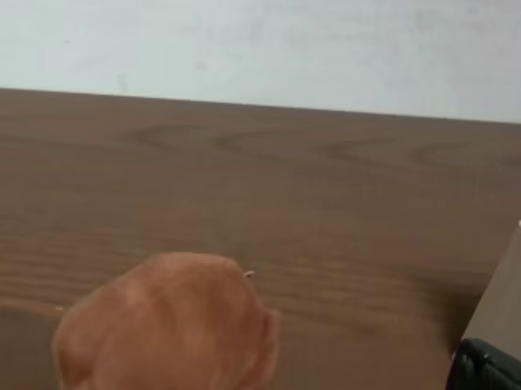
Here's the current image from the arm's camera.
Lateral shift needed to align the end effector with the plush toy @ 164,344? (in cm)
1.1 centimeters to the left or so.
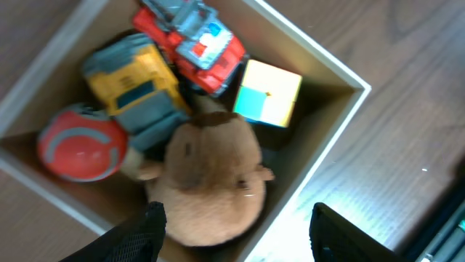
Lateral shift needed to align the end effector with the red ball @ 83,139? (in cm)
10.3 centimeters to the left or so.
